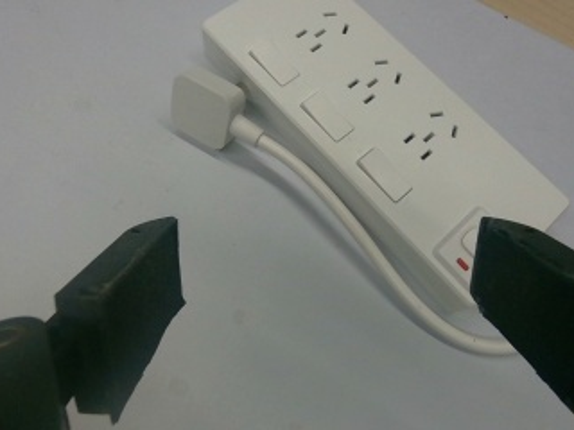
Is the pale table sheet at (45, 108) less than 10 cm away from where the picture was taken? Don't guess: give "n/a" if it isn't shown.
no
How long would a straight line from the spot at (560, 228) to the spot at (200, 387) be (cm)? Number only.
21.8
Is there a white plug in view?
yes
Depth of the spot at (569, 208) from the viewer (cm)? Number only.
22.9
